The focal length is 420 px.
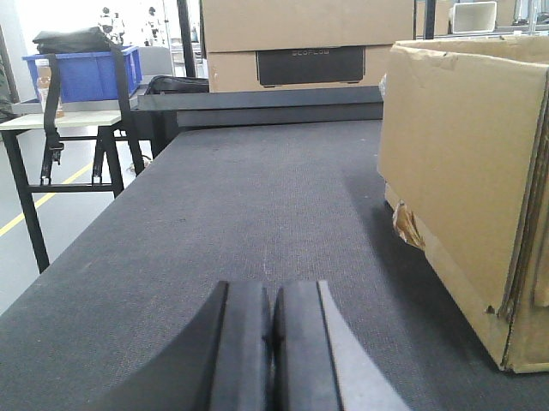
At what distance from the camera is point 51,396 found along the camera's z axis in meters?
0.290

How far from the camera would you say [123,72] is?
1312 mm

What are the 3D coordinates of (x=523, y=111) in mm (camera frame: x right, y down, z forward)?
(142, -42, 234)

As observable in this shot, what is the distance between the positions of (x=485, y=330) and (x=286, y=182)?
1.224 ft

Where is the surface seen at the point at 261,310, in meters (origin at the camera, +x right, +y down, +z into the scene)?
(-0.001, 0.025, 0.088)

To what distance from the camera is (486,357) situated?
0.987ft

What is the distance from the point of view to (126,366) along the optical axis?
1.022ft

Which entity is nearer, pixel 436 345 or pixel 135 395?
pixel 135 395

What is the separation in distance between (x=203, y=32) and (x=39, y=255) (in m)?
0.922

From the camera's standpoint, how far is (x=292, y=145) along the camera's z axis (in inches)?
32.30

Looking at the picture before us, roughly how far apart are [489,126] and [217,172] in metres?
0.483

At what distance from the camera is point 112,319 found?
0.361m

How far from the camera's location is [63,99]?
1.339 m

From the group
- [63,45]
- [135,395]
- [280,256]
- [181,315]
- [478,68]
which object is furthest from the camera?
[63,45]

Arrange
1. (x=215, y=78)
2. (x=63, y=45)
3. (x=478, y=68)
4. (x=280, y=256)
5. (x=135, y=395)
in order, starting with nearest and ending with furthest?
(x=135, y=395), (x=478, y=68), (x=280, y=256), (x=215, y=78), (x=63, y=45)

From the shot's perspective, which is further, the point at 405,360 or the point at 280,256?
the point at 280,256

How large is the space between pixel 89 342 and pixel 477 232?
0.988ft

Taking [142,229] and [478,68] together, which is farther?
[142,229]

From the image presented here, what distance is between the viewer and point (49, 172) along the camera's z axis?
4.327ft

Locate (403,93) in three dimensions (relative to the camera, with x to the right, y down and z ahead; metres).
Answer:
(0.143, -0.096, 0.436)

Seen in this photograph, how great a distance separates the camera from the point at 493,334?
0.963 feet

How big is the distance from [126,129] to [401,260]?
1.095 meters

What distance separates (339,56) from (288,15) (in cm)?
13.7
